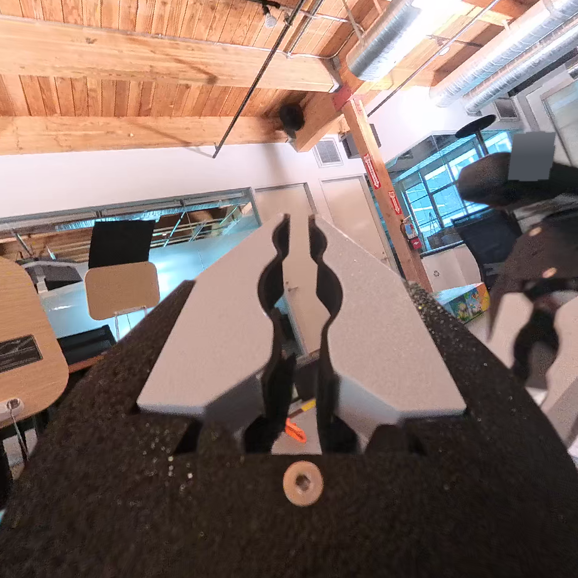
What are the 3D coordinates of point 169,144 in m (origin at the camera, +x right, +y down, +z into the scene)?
(-1.478, -1.836, 4.018)

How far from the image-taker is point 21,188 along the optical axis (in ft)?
10.95

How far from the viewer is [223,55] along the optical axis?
10.223 feet

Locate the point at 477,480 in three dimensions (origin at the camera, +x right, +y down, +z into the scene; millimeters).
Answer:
(30, 29, 56)

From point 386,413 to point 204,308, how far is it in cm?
4.9

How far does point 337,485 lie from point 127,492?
0.03 m

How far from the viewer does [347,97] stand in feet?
12.61

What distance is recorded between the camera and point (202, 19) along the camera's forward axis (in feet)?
9.09

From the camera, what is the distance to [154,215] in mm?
4069

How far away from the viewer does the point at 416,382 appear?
0.231ft

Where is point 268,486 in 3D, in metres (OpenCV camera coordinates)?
(-0.003, 0.028, 0.053)

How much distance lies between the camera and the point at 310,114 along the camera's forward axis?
4.52 metres

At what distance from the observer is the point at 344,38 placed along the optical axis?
11.639 feet

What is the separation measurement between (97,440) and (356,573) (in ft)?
0.15

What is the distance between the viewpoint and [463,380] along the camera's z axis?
7.1 cm

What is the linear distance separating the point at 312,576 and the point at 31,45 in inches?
140.10
